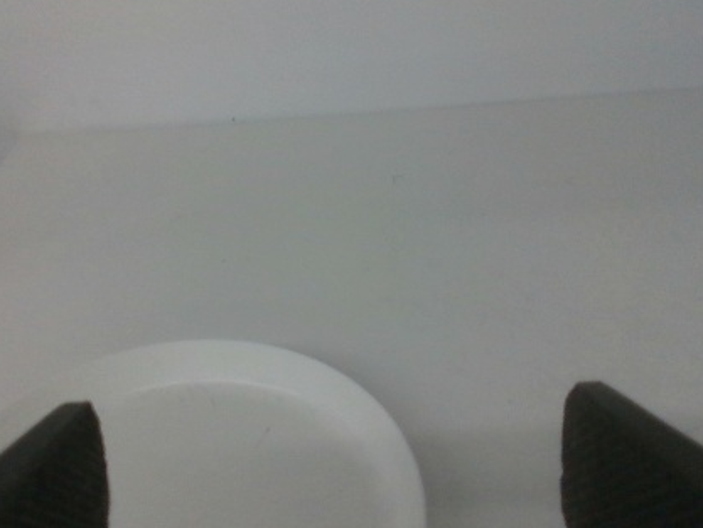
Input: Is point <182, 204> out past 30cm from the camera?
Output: yes
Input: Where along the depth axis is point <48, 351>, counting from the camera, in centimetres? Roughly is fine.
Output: 37cm
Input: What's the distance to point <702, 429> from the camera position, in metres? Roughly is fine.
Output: 0.31m
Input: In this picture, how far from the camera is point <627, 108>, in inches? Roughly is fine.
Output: 24in
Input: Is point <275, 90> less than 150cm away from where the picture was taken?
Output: yes
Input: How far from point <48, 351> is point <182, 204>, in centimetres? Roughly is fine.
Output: 16cm
